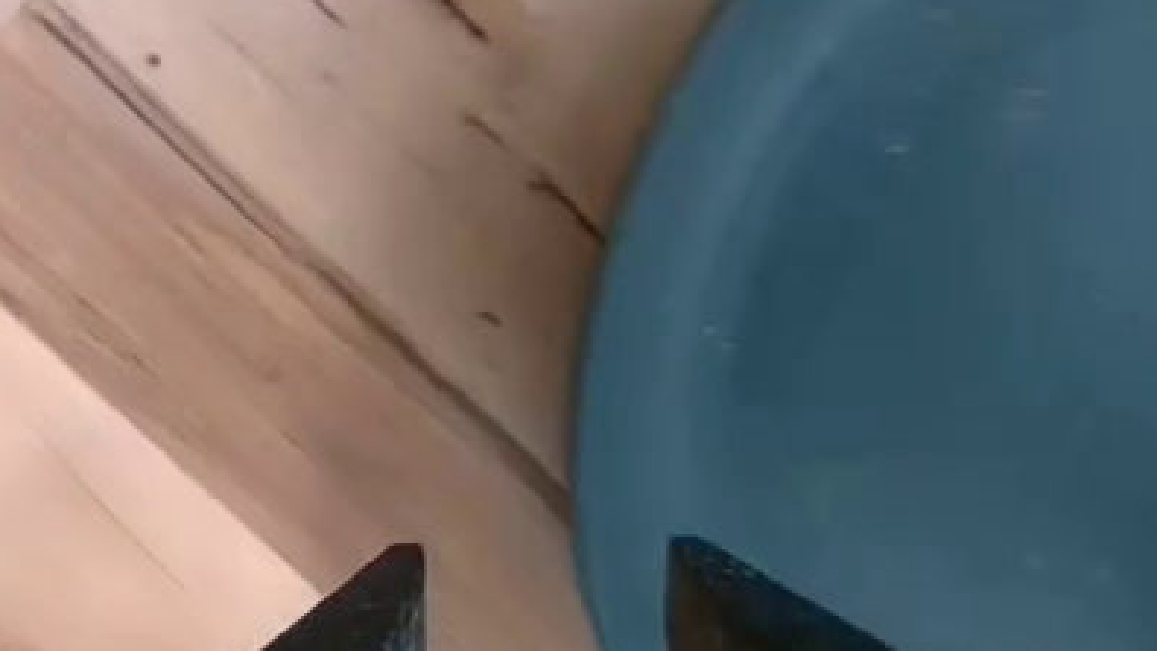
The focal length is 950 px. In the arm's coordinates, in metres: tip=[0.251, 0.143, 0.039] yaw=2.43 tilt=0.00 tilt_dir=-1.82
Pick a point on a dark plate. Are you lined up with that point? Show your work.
Dark plate: pixel (983, 357)
Going straight down, the gripper lands at: (520, 418)
Gap right in the image ≈ 0.076 m
Gap up in the image ≈ 0.011 m
Image right, in the arm's axes = (cos(yaw), sin(yaw)) = (cos(2.43), sin(2.43)) = (-0.757, 0.653)
Image up, in the arm's axes = (-sin(yaw), cos(yaw)) = (-0.653, -0.757)
Move = gap right × image right + gap up × image up = 0.076 × (-0.757, 0.653) + 0.011 × (-0.653, -0.757) = (-0.065, 0.041) m
Target = tip + move = (0.251, 0.143) + (-0.065, 0.041) = (0.186, 0.184) m
Length of the move = √((-0.065)² + 0.041²) = 0.077 m
Lined up (within 0.02 m)? 0.077 ≥ 0.02, so no
